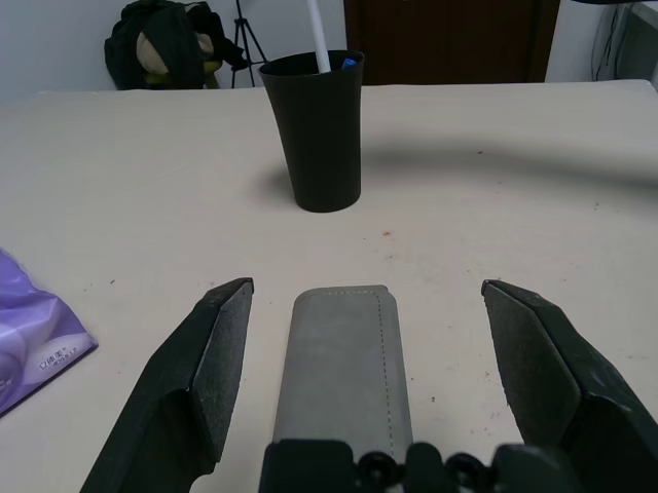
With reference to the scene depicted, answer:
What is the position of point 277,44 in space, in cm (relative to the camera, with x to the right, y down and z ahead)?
(-28.4, -110.2, 215.9)

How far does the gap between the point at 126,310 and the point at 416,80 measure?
2.150m

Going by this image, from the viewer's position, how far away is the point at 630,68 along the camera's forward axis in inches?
66.26

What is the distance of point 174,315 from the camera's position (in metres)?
0.266

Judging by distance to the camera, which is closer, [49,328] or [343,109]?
[49,328]

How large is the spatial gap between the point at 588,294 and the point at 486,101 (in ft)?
1.217

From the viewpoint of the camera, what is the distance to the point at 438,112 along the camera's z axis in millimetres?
516

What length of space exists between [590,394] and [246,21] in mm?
2374

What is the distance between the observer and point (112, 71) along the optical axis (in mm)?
1540

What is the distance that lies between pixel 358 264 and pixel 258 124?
354 millimetres

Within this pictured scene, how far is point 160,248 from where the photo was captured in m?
0.335

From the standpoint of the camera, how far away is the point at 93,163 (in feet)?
1.685

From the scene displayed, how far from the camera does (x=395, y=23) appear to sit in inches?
77.88

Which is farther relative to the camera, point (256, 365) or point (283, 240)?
point (283, 240)

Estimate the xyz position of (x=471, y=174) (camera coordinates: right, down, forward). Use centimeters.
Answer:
(13.1, -7.0, 37.5)

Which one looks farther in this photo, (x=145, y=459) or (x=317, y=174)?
(x=317, y=174)

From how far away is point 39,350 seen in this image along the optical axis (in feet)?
0.715

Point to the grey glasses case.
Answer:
(344, 359)
